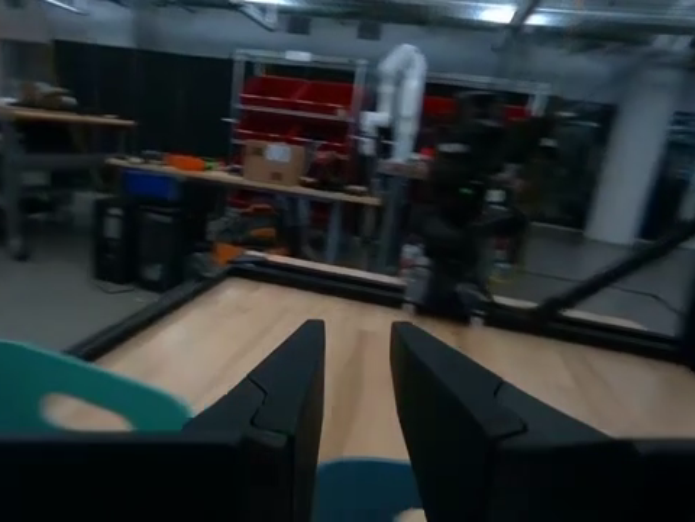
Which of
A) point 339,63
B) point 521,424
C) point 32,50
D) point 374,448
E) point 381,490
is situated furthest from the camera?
point 339,63

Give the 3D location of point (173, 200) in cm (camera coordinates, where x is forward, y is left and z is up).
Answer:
(317.8, 120.6, 41.5)

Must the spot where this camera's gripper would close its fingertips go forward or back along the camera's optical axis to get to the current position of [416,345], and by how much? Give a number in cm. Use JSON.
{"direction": "back", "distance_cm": 1.9}

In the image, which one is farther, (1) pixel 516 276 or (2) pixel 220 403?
(1) pixel 516 276

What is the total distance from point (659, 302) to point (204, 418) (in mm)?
5055

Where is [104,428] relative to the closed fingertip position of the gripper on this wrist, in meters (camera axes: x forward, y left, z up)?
(0.267, 0.206, -0.119)

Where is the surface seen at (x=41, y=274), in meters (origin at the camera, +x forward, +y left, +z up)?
(2.955, 2.011, -0.090)

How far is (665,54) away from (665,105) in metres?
0.503

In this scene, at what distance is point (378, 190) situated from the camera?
9.790ft

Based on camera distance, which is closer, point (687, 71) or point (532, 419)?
point (532, 419)

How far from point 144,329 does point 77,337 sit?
203.9 centimetres

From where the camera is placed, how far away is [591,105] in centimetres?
513.9

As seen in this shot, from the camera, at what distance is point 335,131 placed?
4.513 m

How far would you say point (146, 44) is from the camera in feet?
14.989

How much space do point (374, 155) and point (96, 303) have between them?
72.94 inches

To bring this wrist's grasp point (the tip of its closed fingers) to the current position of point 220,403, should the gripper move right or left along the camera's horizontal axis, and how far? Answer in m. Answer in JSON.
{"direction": "left", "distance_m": 0.022}

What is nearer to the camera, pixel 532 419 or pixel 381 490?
pixel 532 419

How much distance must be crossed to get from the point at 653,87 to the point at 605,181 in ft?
3.390

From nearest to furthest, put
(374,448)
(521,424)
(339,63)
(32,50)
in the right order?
(521,424) < (374,448) < (32,50) < (339,63)

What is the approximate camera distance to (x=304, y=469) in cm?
7.1

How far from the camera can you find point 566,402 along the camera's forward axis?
0.548 meters

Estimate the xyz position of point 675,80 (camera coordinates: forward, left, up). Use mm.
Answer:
(5002, -3387, 1864)

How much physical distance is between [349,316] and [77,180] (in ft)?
13.164

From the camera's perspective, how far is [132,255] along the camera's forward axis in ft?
9.857

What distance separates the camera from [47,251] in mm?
3401

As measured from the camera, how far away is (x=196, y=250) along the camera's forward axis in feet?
10.111

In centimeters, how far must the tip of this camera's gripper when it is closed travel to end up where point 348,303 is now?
65.5
